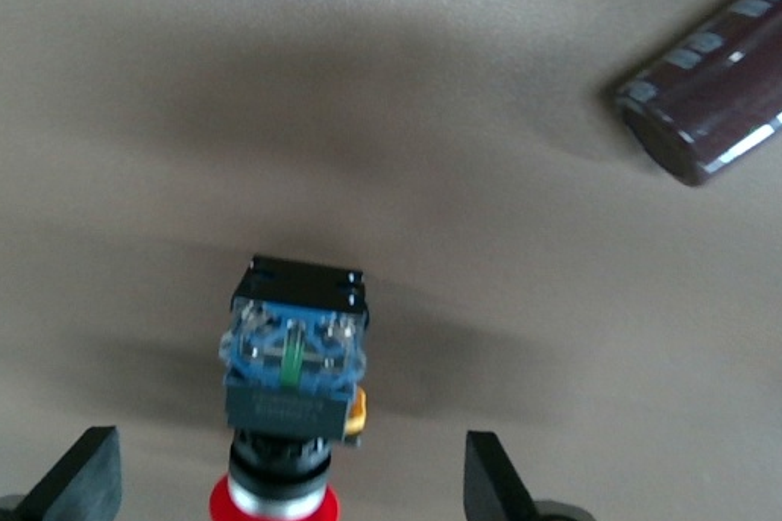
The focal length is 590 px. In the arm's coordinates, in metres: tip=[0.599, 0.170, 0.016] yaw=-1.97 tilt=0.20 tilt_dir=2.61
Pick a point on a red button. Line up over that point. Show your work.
Red button: at (289, 395)
Spot straight below the gripper: (297, 444)
Gap right in the picture ≈ -0.001 m
Gap up in the picture ≈ 0.021 m
Picture right, in the arm's axes = (cos(yaw), sin(yaw)) = (cos(-1.97), sin(-1.97)) = (-0.389, -0.921)
Picture up, in the arm's axes = (-sin(yaw), cos(yaw)) = (0.921, -0.389)
Move = gap right × picture right + gap up × picture up = -0.001 × (-0.389, -0.921) + 0.021 × (0.921, -0.389) = (0.020, -0.007) m
New position = tip + move = (0.599, 0.170) + (0.020, -0.007) = (0.619, 0.163) m
Distance to move = √(0.020² + (-0.007)²) = 0.021 m
Lined up before the move (within 0.02 m)? 0.021 ≥ 0.02, so no
